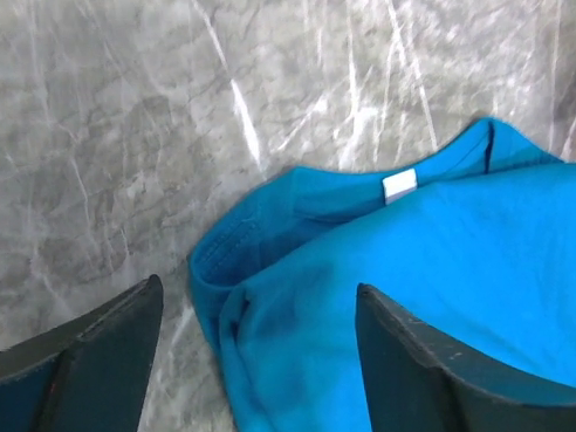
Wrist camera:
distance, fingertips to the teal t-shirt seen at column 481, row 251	162 mm.
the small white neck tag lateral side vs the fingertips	Right.
